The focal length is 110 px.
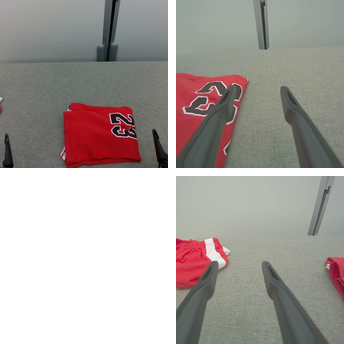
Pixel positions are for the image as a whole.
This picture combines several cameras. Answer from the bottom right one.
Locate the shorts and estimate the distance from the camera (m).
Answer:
(185,267), 0.212 m

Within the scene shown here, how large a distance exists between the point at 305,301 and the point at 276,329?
68 mm

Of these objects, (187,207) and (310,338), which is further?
(187,207)

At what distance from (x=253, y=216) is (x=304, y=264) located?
0.506 m

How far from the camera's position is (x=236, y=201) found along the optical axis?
0.636m

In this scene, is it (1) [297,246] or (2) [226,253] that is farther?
(1) [297,246]

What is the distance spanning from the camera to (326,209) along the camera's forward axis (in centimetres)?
66.5

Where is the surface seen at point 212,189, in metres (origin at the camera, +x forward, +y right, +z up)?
(0.597, -0.269, 0.401)

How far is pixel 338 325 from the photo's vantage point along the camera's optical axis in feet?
0.568

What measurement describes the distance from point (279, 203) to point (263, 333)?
64.1cm

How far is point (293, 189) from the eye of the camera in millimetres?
600

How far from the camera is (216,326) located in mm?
162

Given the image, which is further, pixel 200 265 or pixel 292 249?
pixel 292 249

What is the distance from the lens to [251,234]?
0.753m

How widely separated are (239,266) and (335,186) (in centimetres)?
66.4

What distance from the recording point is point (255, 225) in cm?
71.4

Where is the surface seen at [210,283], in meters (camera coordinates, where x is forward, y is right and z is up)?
(0.076, -0.035, -0.017)

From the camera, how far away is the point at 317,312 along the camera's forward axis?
18.6 centimetres
